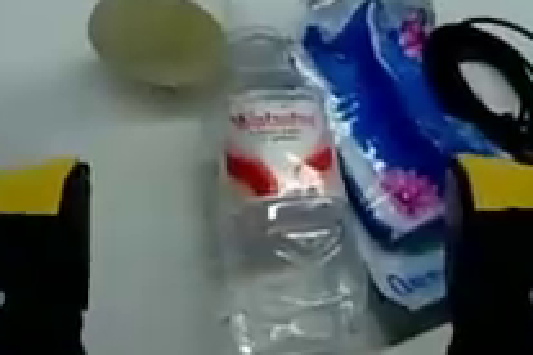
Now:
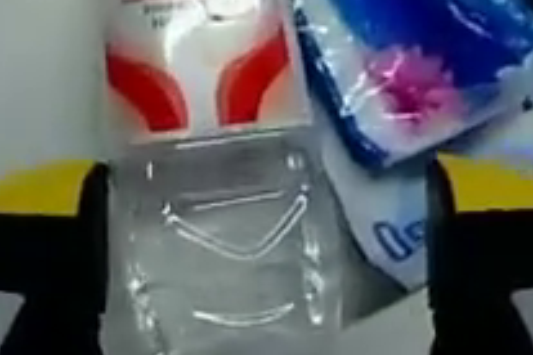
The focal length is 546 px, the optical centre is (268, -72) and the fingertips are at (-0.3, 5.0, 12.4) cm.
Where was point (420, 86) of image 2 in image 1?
[415, 192]
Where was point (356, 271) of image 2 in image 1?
[376, 319]
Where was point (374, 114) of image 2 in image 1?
[385, 208]
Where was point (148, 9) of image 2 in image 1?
[252, 133]
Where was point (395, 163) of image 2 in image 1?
[400, 237]
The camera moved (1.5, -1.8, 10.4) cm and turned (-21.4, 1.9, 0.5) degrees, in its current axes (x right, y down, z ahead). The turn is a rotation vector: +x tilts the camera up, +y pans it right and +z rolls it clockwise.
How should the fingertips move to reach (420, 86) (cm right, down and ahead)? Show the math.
Match in image 1: (415, 192)
Lens distortion: too large to triangulate
Depth ≈ 16.8 cm
Right of the camera ≈ 5.0 cm
Down from the camera ≈ 5.2 cm
Offset = (right, down, depth) - fingertips = (5.0, 5.2, 16.8) - (-0.3, 5.0, 12.4) = (5.3, 0.2, 4.4) cm
Is that point where the fingertips would close? no
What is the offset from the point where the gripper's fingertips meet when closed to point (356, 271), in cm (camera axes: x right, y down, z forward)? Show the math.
Match in image 1: (376, 319)
Lens distortion: too large to triangulate
Depth ≈ 15.2 cm
Right of the camera ≈ 2.9 cm
Down from the camera ≈ 11.3 cm
Offset = (right, down, depth) - fingertips = (2.9, 11.3, 15.2) - (-0.3, 5.0, 12.4) = (3.2, 6.3, 2.8) cm
Is that point where the fingertips would close? no
